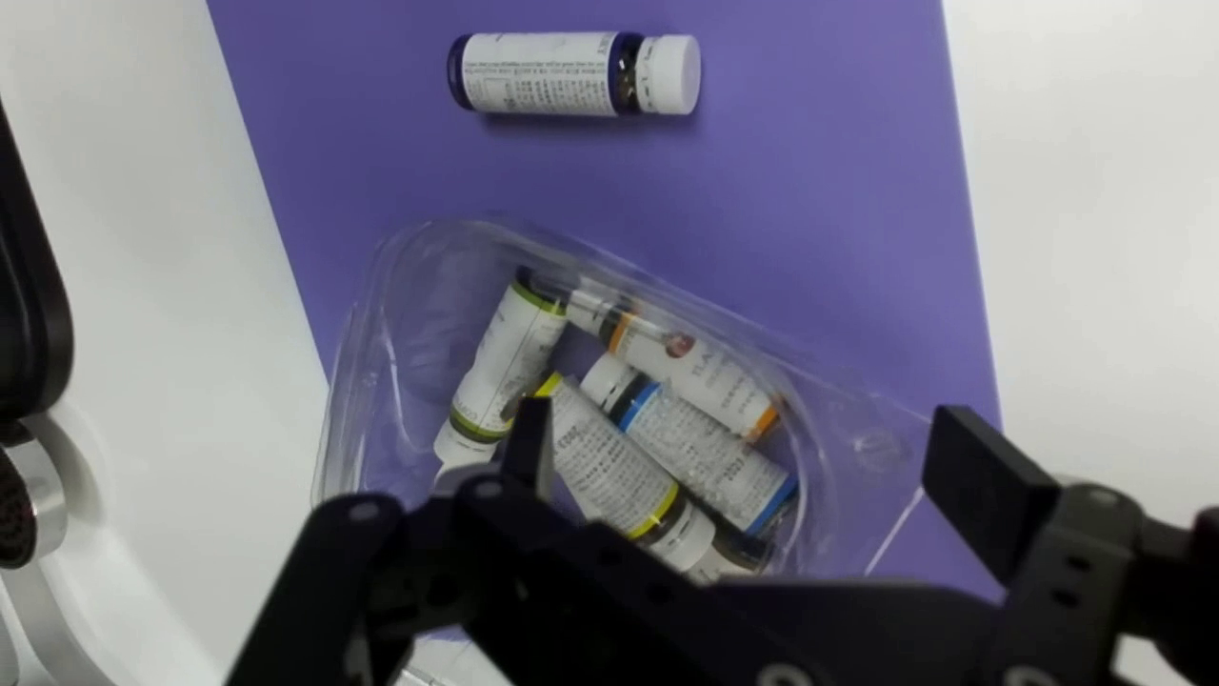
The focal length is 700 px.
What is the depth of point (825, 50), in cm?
20.3
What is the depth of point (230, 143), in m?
0.299
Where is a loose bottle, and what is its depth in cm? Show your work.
Position in the image: (572, 74)
Opposite edges: (448, 74), (701, 74)
Size in the image = 701 − 448 = 253 px
Real size ≈ 8.0 cm
Distance from the camera = focal length × real size ÷ size in the image = 700 × 8.0 ÷ 253 = 22.1 cm
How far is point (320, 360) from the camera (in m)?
0.312
